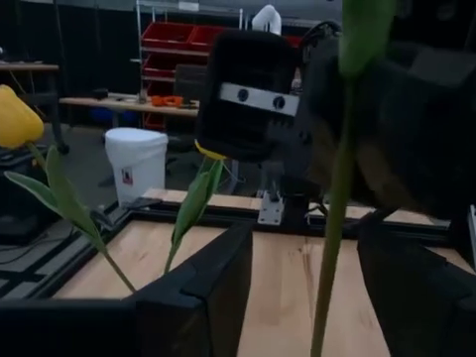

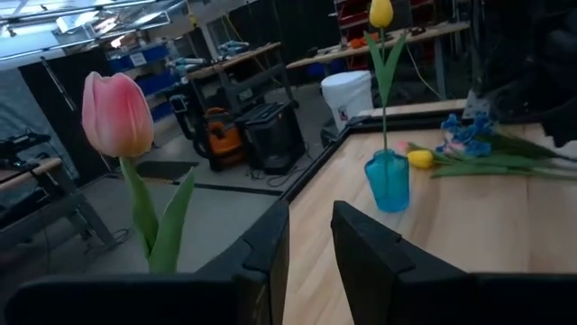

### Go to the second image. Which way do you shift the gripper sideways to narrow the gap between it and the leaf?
Left.

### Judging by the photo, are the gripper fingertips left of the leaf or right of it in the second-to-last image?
Right.

